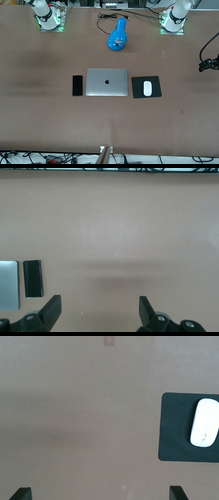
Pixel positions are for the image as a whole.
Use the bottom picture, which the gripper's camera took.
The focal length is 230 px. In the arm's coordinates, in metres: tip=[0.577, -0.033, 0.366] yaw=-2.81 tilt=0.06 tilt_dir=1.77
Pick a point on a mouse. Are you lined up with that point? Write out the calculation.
Mouse: at (205, 423)
Going straight down, the gripper lands at: (113, 405)
Error right in the picture ≈ 0.209 m
Error up in the picture ≈ -0.041 m
Picture right, in the arm's axes = (cos(yaw), sin(yaw)) = (cos(-2.81), sin(-2.81)) = (-0.946, -0.326)
Picture up, in the arm's axes = (-sin(yaw), cos(yaw)) = (0.326, -0.946)
Move = error right * picture right + error up * picture up = 0.209 * (-0.946, -0.326) + (-0.041) * (0.326, -0.946) = (-0.211, -0.029) m
New position = tip + move = (0.577, -0.033) + (-0.211, -0.029) = (0.366, -0.062) m
Length of the move = sqrt((-0.211)^2 + (-0.029)^2) = 0.213 m
Lined up (within 0.02 m)? 0.213 >= 0.02, so no
